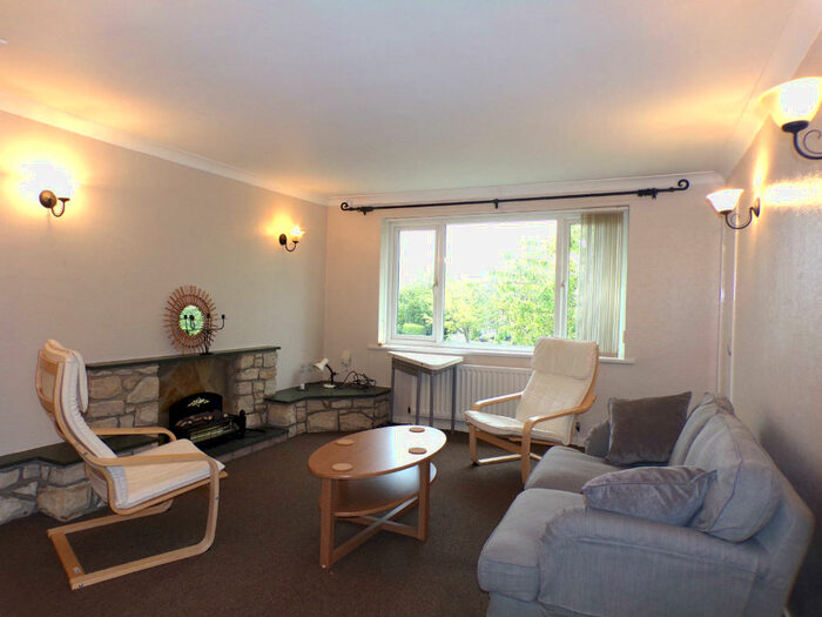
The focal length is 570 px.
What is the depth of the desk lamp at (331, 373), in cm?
594.7
